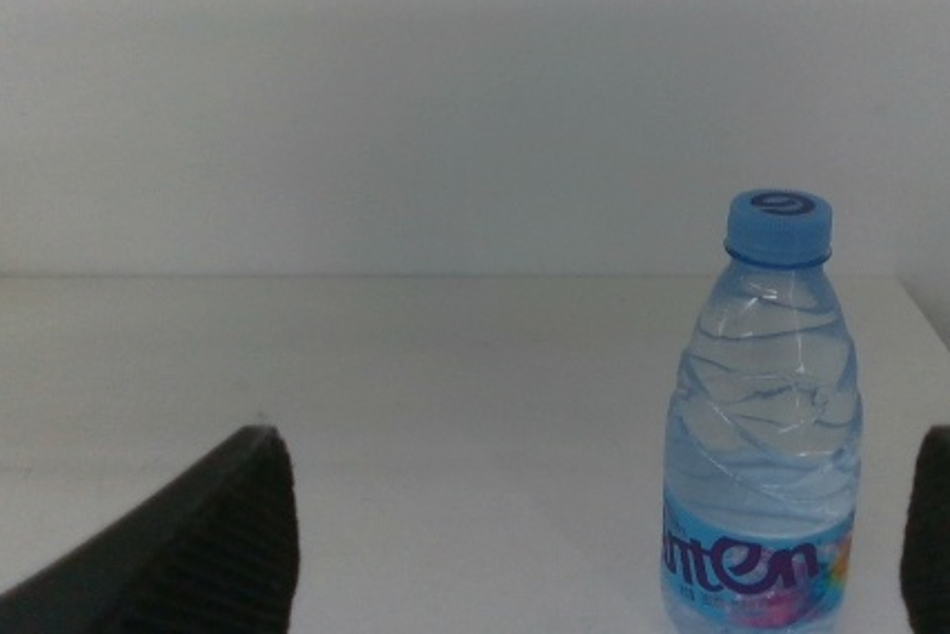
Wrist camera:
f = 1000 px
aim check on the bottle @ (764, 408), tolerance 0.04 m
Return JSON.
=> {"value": false}
